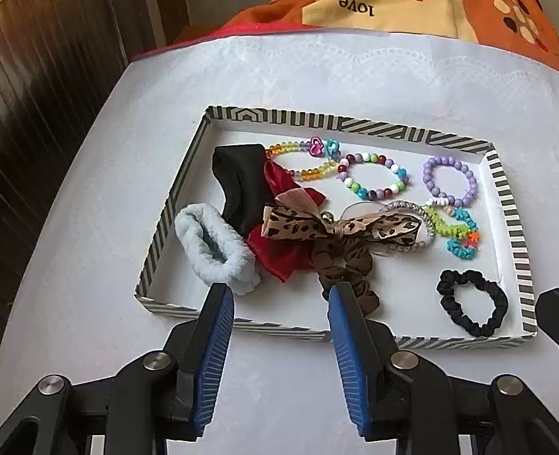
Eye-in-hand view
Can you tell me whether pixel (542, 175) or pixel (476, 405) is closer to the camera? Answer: Pixel (476, 405).
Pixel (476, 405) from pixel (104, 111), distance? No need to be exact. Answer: Around 484 millimeters.
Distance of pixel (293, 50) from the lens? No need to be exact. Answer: Around 417 millimeters.
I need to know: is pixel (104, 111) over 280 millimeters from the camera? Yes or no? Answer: Yes.
